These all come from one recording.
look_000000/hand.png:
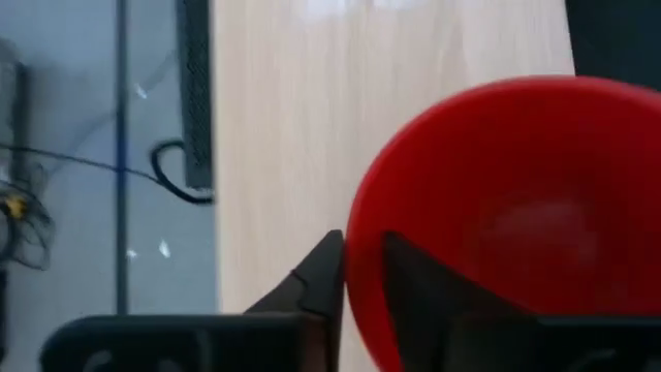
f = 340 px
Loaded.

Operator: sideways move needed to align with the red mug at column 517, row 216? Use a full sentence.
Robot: For the fingers to line up with the red mug at column 517, row 216, the hand should shift 62 mm to the right.
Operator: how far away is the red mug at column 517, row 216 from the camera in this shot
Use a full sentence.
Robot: In camera coordinates, the red mug at column 517, row 216 has a depth of 130 mm.
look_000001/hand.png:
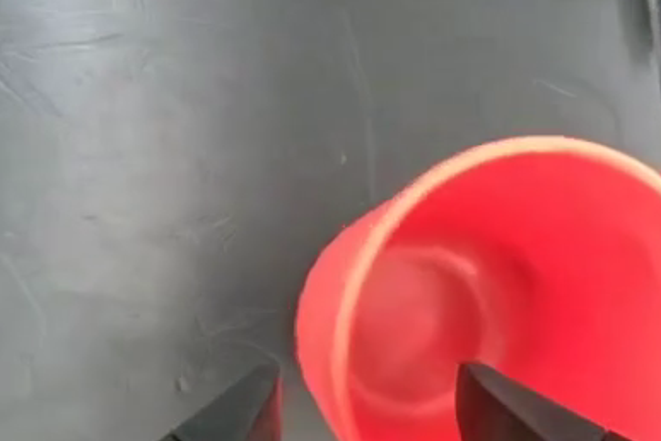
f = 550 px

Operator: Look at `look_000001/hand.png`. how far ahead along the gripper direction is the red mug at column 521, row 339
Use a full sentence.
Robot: The gripper's remaining advance to be level with the red mug at column 521, row 339 is 68 mm.
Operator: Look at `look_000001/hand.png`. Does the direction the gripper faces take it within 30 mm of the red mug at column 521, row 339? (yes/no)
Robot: no
